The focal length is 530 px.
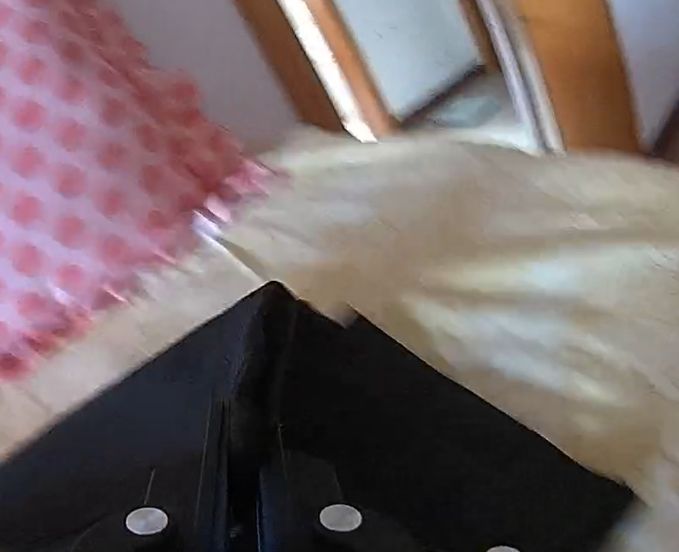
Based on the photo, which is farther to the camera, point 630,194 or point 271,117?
point 271,117

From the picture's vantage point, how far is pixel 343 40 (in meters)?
2.190

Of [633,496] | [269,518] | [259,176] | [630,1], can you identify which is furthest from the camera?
[630,1]

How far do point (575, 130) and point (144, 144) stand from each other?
4.689 ft

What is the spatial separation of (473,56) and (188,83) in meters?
2.596

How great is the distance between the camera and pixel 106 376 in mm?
329

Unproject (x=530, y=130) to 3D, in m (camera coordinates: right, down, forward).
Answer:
(0.615, -0.451, 1.550)

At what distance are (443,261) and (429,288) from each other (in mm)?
21

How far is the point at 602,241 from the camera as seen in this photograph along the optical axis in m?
0.232

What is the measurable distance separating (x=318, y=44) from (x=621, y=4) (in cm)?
137.8

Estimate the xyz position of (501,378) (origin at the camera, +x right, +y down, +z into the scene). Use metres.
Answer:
(0.066, 0.040, 0.203)

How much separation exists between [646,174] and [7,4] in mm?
517

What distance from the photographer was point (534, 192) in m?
0.286

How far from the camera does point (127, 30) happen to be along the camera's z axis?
0.521 m

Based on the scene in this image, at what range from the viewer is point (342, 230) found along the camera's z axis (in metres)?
0.347

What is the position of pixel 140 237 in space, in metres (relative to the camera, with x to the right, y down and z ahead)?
(-0.172, -0.034, 0.436)

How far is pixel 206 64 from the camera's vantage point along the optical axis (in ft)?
2.015

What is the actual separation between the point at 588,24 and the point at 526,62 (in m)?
0.242

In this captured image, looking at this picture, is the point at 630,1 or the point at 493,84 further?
the point at 493,84

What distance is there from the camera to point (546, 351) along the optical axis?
0.665ft

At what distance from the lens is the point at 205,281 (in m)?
0.375

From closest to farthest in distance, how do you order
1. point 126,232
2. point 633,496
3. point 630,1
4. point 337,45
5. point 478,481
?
1. point 633,496
2. point 478,481
3. point 126,232
4. point 630,1
5. point 337,45

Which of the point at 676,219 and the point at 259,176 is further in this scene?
the point at 259,176
